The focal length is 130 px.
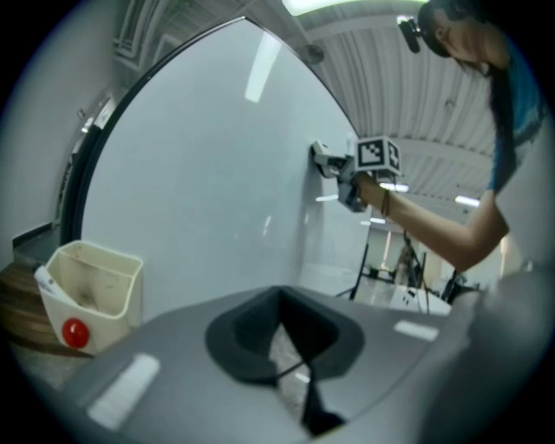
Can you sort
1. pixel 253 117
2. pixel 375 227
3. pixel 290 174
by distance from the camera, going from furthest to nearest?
pixel 375 227, pixel 290 174, pixel 253 117

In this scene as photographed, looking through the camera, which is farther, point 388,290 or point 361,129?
point 388,290

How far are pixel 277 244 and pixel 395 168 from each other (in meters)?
0.308

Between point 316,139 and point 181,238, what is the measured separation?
17.68 inches

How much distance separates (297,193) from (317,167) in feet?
0.391

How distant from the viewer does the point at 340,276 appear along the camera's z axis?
1.916ft

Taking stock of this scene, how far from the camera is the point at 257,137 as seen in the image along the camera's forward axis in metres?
0.249

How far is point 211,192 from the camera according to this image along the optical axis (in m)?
0.207

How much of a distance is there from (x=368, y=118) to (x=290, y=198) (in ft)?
7.148

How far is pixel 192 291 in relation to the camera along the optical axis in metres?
0.196

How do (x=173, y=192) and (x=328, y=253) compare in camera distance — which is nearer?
(x=173, y=192)

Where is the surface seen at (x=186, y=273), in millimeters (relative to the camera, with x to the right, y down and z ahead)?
(-159, 90, 190)

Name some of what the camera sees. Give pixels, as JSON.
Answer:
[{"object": "cream marker holder", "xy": [88, 290]}]

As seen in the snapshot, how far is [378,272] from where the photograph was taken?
4.499 meters

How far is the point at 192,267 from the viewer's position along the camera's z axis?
19.6cm

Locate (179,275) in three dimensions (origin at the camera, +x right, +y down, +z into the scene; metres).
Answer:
(-0.169, 0.092, 0.183)

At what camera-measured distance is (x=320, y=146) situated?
12.64 inches

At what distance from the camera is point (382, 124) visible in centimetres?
135.1
